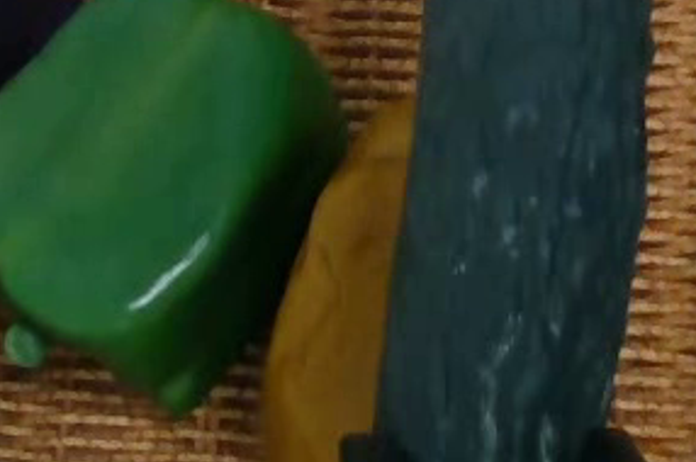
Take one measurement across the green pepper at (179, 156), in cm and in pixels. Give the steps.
Real size ≈ 8.1 cm
Edge pixels: (8, 348), (290, 32)
Size in the image = √((290 - 8)² + (348 - 32)²) = 424 px
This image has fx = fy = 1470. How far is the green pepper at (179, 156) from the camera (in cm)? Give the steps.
Distance from the camera = focal length × real size / size in the image = 1470 × 8.1 / 424 = 28.1 cm
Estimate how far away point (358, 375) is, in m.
0.257
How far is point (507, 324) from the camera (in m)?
0.184
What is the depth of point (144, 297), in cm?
26.6
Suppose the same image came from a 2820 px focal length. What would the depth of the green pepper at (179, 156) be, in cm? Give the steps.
Distance from the camera = focal length × real size / size in the image = 2820 × 8.1 / 424 = 53.9 cm
